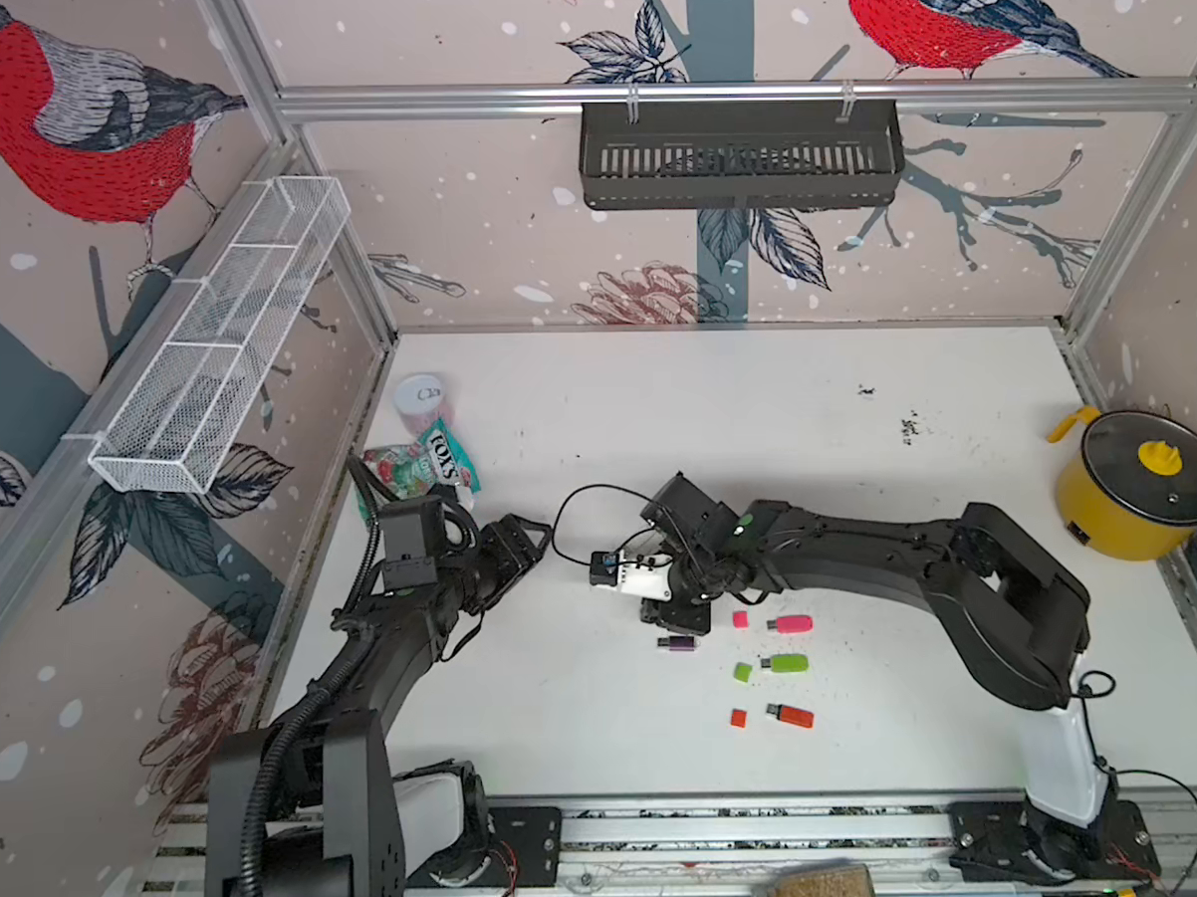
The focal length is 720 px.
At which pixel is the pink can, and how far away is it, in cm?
(422, 401), 107.5 cm
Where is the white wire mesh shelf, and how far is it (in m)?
(217, 332), 0.800 m
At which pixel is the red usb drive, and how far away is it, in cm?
(777, 710), 83.3 cm
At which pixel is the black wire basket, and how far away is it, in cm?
(712, 153), 108.1 cm
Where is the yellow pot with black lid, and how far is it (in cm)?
(1136, 485), 92.5 cm
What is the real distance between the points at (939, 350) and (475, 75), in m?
0.84
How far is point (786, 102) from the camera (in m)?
0.92
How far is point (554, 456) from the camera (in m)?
1.07
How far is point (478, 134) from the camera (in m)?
1.02
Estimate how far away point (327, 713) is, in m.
0.46
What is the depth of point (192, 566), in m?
0.82
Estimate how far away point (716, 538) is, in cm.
72.9
